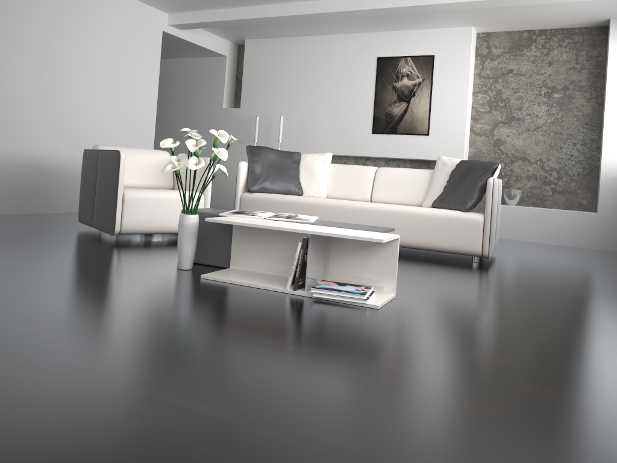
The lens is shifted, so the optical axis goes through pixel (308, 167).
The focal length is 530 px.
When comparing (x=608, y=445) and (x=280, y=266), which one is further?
(x=280, y=266)

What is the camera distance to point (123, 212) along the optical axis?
3.79 m

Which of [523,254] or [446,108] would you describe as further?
[446,108]

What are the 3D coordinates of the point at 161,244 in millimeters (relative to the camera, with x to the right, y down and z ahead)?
(-1069, 556, 3851)

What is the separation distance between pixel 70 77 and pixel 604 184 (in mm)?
5775

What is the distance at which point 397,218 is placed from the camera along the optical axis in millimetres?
4226

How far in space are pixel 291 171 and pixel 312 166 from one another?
0.77ft

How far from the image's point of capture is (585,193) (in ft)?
19.8

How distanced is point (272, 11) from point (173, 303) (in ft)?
14.9

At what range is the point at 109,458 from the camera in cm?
104

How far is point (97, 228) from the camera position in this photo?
13.2 feet

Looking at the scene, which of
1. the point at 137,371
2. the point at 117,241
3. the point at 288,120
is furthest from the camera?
the point at 288,120

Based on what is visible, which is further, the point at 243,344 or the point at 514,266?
the point at 514,266

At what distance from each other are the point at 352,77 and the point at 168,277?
4.83m

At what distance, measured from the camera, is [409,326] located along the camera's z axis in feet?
7.04

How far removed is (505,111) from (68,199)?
510 centimetres

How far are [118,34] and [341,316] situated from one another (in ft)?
16.3

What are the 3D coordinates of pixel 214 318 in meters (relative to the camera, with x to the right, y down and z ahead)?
(-0.37, 0.58, 2.07)

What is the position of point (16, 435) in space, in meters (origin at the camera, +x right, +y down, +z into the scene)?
(-0.61, 0.56, 1.10)

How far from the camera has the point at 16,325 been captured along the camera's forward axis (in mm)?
1801

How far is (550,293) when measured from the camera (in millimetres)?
3058

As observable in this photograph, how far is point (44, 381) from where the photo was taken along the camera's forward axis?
54.0 inches

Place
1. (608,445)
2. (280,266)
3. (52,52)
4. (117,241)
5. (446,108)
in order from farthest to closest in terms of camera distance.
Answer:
(446,108), (52,52), (117,241), (280,266), (608,445)
